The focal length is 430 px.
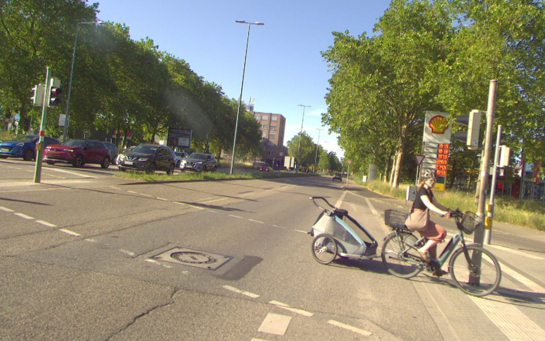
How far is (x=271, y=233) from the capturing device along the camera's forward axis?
950cm

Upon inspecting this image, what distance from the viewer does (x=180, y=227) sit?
872 cm

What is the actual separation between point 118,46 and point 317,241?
162 feet

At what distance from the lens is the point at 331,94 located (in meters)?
41.7

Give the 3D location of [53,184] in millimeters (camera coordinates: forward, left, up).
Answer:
(12719, 6399, -406)

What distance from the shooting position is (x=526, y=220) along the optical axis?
21955 mm

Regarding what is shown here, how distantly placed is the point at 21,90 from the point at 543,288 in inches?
1656

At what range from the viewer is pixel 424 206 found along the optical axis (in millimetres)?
6578

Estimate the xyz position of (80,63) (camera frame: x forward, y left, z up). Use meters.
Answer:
(43.11, 19.04, 10.24)

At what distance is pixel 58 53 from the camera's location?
40460 millimetres

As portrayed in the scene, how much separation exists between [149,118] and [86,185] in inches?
2076

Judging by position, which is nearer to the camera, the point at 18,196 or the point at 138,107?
the point at 18,196

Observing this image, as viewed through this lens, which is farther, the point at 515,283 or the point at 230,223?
the point at 230,223

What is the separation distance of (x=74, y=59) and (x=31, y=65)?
4944 millimetres

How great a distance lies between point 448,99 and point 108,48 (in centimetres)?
3668

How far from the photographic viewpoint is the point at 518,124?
92.6 ft

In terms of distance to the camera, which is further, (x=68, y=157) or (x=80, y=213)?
(x=68, y=157)

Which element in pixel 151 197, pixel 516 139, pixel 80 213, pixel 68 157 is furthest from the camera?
pixel 516 139

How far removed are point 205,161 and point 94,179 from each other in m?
16.8

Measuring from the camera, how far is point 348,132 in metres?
49.3

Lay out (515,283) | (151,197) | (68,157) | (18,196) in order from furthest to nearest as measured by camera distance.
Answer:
(68,157) > (151,197) > (18,196) > (515,283)

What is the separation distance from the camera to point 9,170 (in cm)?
1592

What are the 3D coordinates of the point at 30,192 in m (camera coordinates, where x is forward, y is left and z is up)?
(10.60, 5.87, -0.51)
